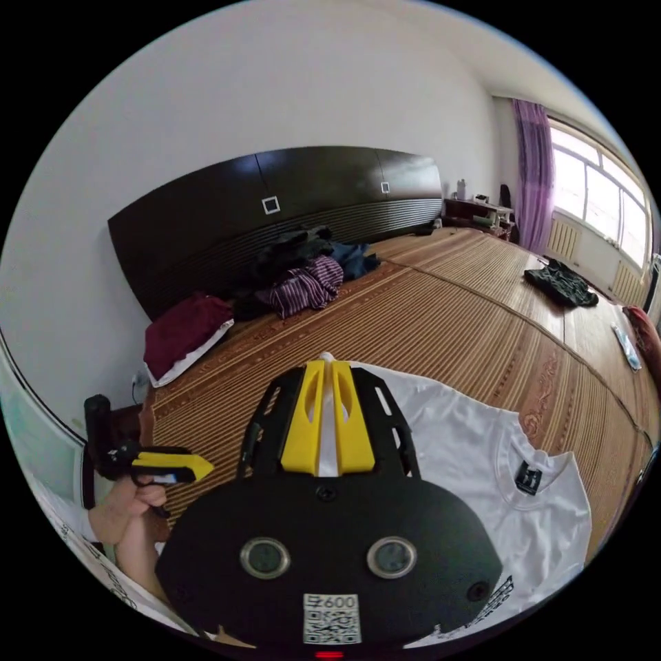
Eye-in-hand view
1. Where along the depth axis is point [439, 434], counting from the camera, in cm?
30.6 cm.
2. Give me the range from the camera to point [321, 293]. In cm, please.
68.0 cm.
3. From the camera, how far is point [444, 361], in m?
0.426 m.
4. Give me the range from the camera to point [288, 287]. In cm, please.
66.3 cm.
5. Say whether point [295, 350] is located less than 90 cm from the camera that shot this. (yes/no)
Yes.
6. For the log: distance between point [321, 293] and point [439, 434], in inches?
21.9 in.
